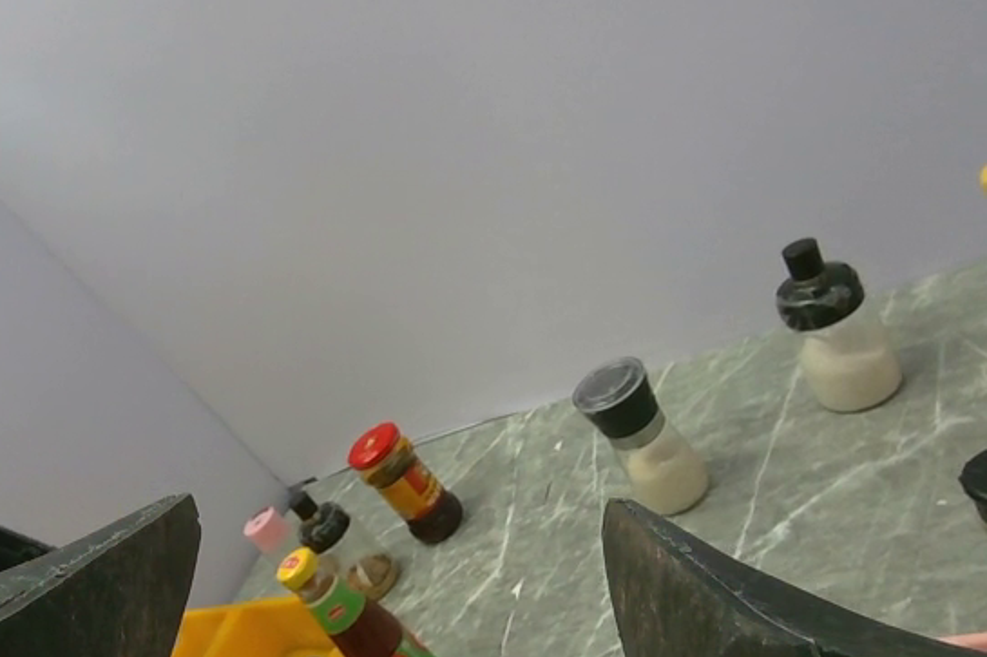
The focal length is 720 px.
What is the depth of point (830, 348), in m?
0.544
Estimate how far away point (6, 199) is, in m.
0.975
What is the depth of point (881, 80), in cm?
55.4
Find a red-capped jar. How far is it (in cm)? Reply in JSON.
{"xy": [384, 458], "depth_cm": 74.0}
